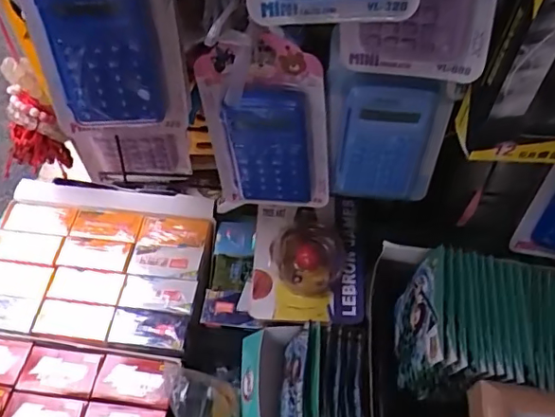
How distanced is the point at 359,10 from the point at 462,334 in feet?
0.721

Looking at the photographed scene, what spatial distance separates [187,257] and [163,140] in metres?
0.152

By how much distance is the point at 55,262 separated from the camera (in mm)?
557

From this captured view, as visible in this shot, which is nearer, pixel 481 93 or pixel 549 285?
pixel 481 93

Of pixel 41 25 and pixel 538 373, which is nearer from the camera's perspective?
pixel 41 25

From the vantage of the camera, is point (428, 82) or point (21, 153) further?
point (21, 153)

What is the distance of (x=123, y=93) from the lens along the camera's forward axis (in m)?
0.344

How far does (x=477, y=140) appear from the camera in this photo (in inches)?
13.11

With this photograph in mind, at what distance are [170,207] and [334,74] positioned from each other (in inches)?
10.97

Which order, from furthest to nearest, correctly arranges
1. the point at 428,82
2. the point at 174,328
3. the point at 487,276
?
1. the point at 174,328
2. the point at 487,276
3. the point at 428,82

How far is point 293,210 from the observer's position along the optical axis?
52.8cm

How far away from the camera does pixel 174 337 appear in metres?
0.496

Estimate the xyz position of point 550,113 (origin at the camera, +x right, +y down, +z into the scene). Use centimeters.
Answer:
(16.2, -5.6, 31.8)

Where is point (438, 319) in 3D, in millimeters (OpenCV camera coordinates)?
(111, 76, 369)

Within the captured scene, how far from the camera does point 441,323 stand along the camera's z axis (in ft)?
1.197

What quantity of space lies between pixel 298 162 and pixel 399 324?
152 millimetres

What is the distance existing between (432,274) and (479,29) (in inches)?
6.87

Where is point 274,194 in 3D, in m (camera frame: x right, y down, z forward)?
(-0.003, -0.011, 0.435)

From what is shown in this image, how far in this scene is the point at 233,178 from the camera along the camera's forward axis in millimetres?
440

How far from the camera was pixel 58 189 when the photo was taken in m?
0.595

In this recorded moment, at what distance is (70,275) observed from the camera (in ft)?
1.802

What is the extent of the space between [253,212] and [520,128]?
0.335 m

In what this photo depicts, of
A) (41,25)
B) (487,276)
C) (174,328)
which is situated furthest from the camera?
(174,328)
